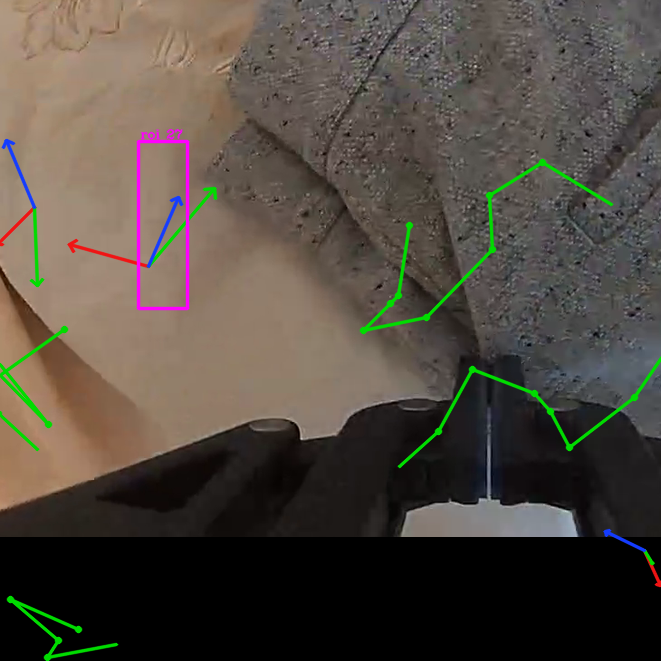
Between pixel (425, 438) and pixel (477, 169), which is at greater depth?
pixel (477, 169)
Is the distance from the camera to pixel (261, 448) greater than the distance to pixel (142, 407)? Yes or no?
no
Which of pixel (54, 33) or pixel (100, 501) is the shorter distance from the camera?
pixel (100, 501)
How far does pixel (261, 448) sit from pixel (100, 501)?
about 0.025 m
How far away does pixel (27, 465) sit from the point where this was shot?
about 0.220 m
